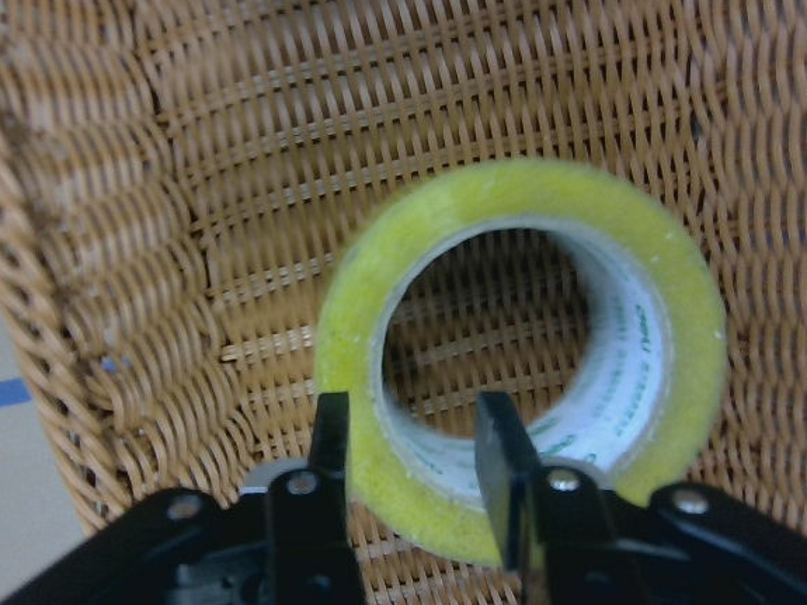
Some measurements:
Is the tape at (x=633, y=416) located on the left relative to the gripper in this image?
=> Nope
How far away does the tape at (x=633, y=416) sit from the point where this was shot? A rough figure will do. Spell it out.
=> Seven inches
